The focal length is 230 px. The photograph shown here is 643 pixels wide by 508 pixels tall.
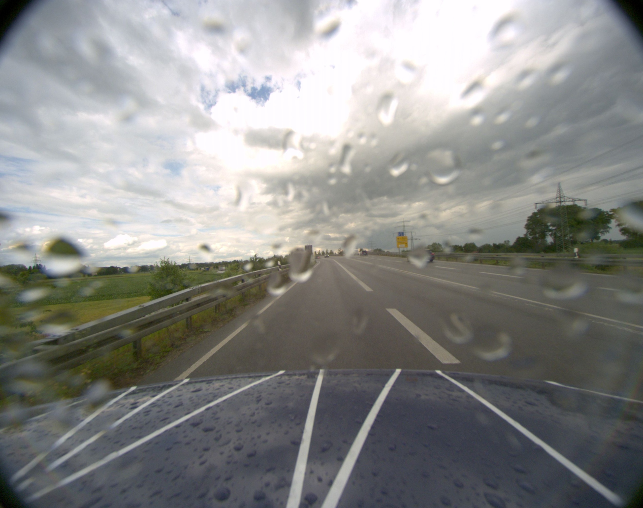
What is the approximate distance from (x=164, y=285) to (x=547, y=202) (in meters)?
101

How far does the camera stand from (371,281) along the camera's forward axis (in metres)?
13.1

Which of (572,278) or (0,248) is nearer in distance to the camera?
(0,248)

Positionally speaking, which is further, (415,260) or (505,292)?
(415,260)

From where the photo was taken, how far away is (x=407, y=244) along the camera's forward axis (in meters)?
48.9

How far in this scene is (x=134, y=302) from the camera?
3278 centimetres

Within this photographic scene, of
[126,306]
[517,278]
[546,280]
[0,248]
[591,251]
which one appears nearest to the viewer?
[0,248]

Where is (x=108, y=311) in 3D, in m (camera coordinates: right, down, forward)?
(-25.48, 6.49, 26.84)

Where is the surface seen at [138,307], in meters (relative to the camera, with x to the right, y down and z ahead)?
(-23.84, 6.55, 29.16)

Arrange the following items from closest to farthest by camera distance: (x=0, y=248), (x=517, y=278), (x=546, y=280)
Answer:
1. (x=0, y=248)
2. (x=546, y=280)
3. (x=517, y=278)

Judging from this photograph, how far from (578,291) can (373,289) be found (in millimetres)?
6928

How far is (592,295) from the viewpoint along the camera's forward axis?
721cm

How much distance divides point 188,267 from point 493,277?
21.2 metres

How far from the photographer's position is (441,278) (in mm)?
12370

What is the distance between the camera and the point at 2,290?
690cm

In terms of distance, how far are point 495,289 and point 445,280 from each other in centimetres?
313

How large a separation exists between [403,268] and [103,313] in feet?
110

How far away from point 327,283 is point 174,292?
1162 cm

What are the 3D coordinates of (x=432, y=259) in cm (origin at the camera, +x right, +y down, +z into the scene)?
(1150, 27, 2373)

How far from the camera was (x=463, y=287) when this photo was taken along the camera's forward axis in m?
9.50

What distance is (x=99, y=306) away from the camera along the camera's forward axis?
31062mm

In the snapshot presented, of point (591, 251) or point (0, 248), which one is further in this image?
point (591, 251)

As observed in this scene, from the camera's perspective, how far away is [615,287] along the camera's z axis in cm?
816
